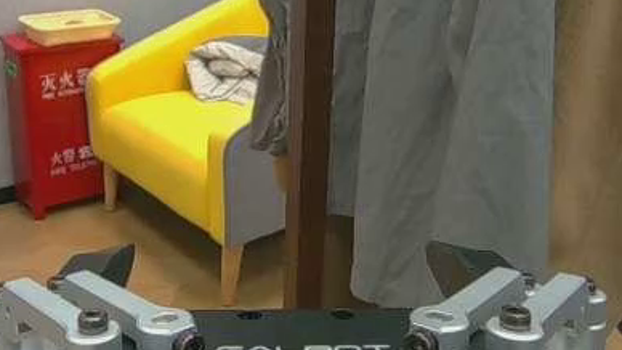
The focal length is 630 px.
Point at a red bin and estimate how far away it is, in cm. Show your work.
Location: (56, 166)
Opposite edges: (56, 205), (61, 46)
Size in the image = sqrt((61 - 56)^2 + (205 - 46)^2) = 159 px
Real size: about 52.1 cm
Depth = focal length * real size / size in the image = 630 * 52.1 / 159 = 206.4 cm
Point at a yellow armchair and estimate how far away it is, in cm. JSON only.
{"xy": [180, 145], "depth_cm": 166.8}
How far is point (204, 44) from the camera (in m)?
2.110
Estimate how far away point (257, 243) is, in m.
1.914
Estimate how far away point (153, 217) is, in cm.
210.3
